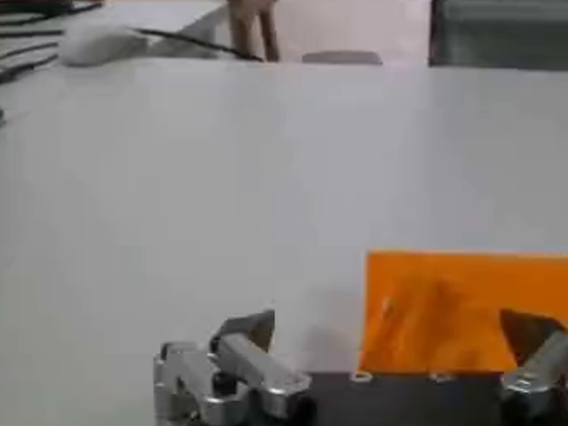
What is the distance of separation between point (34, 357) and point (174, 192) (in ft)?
0.487

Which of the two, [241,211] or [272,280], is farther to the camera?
[241,211]

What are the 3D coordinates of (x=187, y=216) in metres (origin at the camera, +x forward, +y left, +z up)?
(0.356, 0.058, -0.002)

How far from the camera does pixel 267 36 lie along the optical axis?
1540 mm

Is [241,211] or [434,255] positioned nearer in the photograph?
[434,255]

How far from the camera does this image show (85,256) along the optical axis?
326mm

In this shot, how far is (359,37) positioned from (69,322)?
1703 millimetres

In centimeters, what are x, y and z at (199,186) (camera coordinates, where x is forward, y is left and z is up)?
(38.8, 5.6, 1.9)

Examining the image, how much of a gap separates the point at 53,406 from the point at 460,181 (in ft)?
0.873

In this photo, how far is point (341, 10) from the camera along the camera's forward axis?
1804 millimetres

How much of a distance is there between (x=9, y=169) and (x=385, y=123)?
289 mm

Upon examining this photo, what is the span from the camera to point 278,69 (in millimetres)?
607

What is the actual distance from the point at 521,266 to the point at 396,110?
0.827 ft

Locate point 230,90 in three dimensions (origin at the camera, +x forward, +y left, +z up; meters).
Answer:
(0.560, 0.052, 0.123)

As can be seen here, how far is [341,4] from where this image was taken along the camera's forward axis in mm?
1795

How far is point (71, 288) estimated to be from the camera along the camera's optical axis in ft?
0.992

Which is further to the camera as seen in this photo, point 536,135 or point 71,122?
point 71,122

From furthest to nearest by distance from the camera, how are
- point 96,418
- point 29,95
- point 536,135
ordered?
1. point 29,95
2. point 536,135
3. point 96,418

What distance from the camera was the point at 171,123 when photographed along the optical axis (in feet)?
1.605

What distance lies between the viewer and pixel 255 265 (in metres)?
0.305

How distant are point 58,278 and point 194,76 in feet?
1.134

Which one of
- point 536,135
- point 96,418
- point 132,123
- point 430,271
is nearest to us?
point 96,418

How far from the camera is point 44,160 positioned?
0.442m
